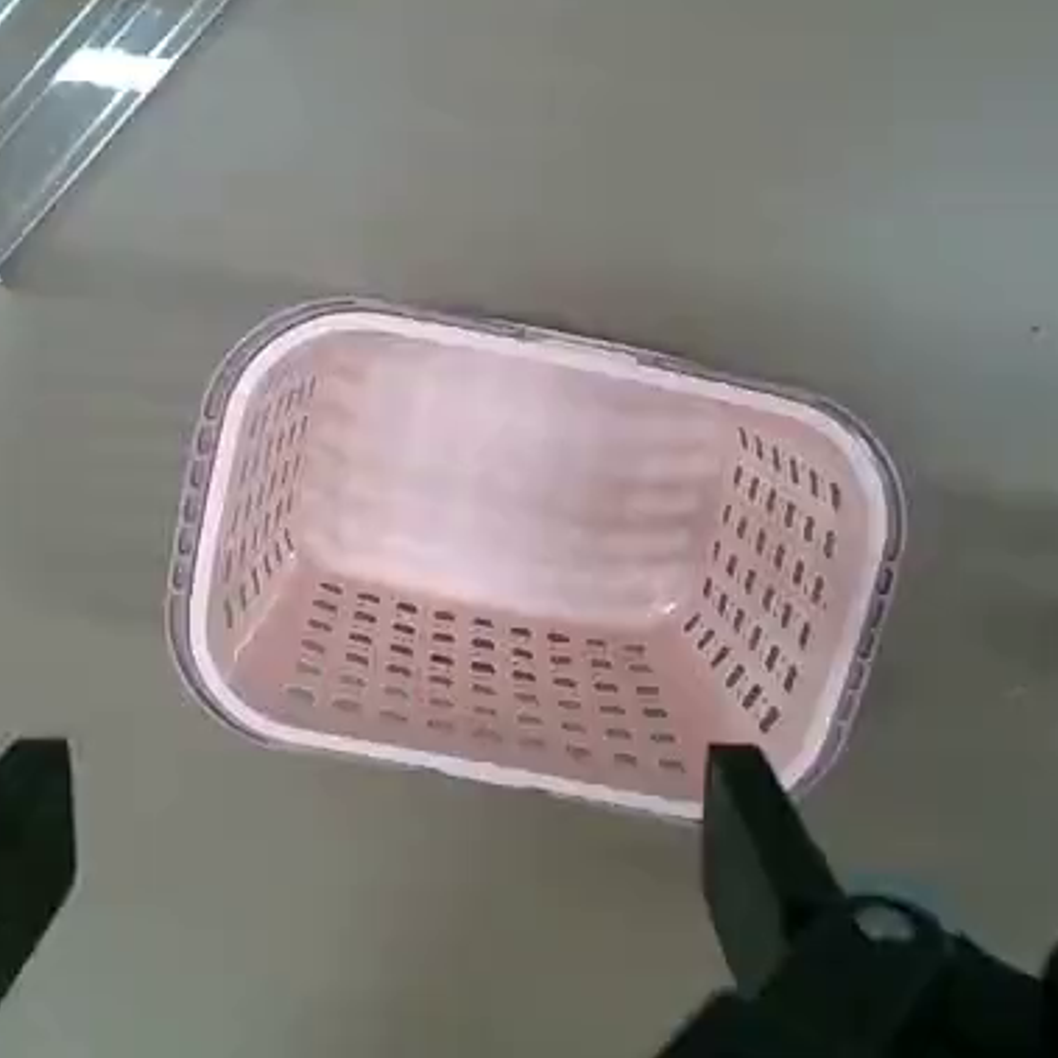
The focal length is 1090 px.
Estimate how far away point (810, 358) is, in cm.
61.8
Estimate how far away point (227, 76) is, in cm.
58.5
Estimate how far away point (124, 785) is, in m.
0.659
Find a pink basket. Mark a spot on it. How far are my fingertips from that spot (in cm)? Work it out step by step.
Where the fingertips would meet: pixel (394, 760), depth ≈ 15.6 cm
Pink basket: pixel (506, 554), depth ≈ 62.8 cm
Forward = object depth - fingertip depth = 62.8 - 15.6 = 47.2 cm
Right of the fingertips ≈ 4.0 cm
Down from the fingertips ≈ 3.3 cm
Distance = √(forward² + right² + down²) = √(47.2² + 4.0² + 3.3²) = 47.5 cm
